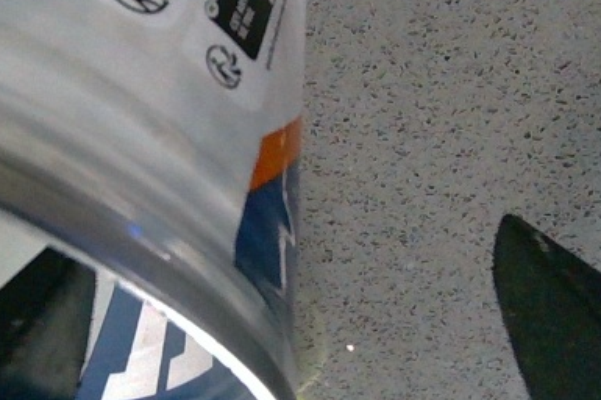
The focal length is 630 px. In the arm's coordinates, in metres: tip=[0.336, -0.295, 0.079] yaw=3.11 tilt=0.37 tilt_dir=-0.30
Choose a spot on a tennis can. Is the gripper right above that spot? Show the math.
Tennis can: pixel (122, 24)
Going straight down, the gripper lands at: (397, 6)
Gap right in the picture: about -0.017 m
Gap up in the picture: about 0.040 m, ignoring height (the point only appears below the landing spot because of the viewpoint)
Picture right, in the arm's axes = (cos(yaw), sin(yaw)) = (cos(3.11), sin(3.11)) = (-1.000, 0.032)
Picture up, in the arm's axes = (-sin(yaw), cos(yaw)) = (-0.032, -1.000)
Move = gap right * picture right + gap up * picture up = -0.017 * (-1.000, 0.032) + 0.040 * (-0.032, -1.000) = (0.016, -0.041) m
Target = tip + move = (0.336, -0.295) + (0.016, -0.041) = (0.352, -0.336) m
Distance to move = sqrt(0.016^2 + (-0.041)^2) = 0.044 m
Lined up (within 0.02 m)? 0.044 >= 0.02, so no
